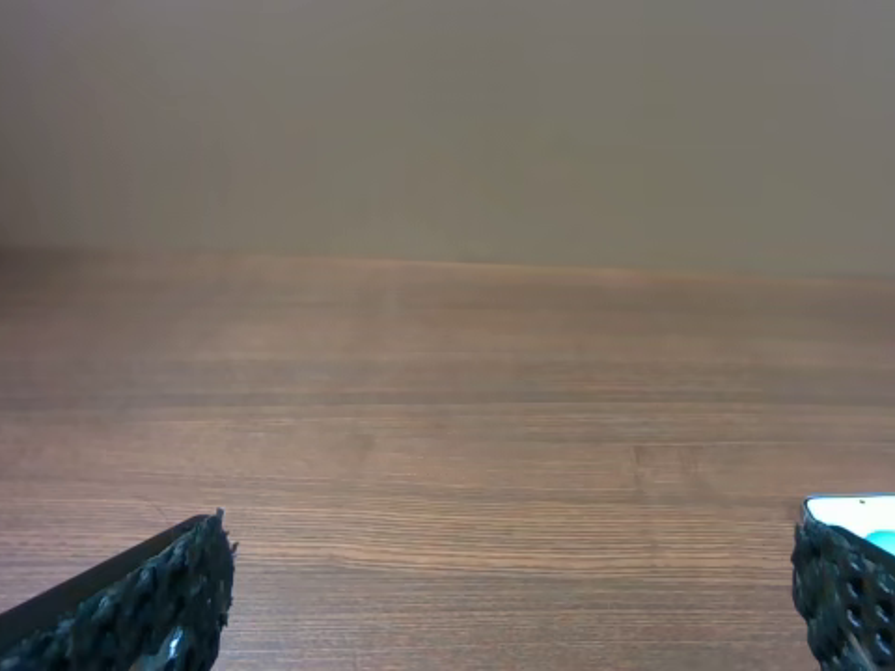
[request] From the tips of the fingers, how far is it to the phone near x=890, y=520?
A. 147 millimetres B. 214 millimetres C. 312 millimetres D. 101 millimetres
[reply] C. 312 millimetres
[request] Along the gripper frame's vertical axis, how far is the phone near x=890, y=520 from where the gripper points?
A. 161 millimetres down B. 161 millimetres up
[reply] A. 161 millimetres down
